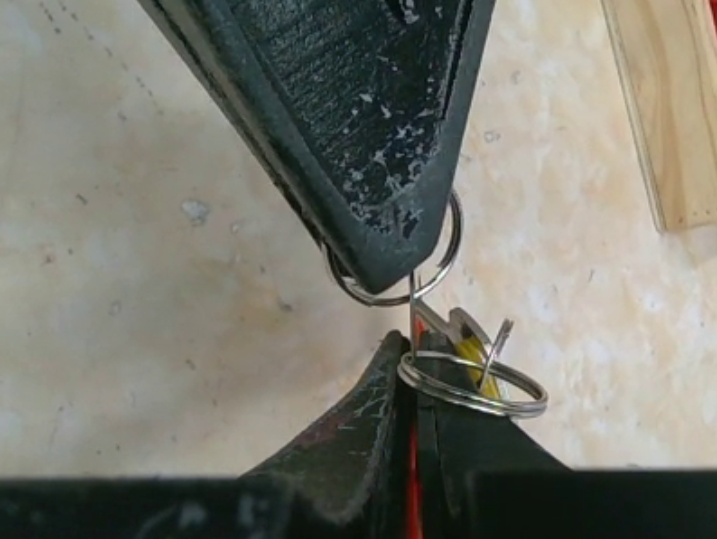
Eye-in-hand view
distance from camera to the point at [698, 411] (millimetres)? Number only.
394
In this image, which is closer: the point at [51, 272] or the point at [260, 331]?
point at [51, 272]
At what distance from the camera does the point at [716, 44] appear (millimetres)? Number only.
347
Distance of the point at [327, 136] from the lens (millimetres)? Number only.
85
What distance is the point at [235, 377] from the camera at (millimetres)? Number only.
234
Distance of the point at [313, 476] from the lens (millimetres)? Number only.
77
